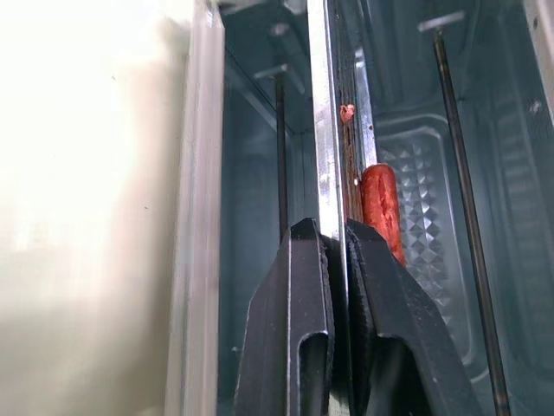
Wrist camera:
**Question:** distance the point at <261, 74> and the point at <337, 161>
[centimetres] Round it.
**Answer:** 17 centimetres.

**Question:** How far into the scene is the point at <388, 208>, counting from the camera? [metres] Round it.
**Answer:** 0.14 metres.

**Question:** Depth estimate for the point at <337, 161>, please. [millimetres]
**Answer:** 90 millimetres.

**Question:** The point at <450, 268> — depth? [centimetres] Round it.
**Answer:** 27 centimetres.

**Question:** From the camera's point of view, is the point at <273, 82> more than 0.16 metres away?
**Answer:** Yes.

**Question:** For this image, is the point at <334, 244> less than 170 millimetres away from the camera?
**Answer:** Yes.

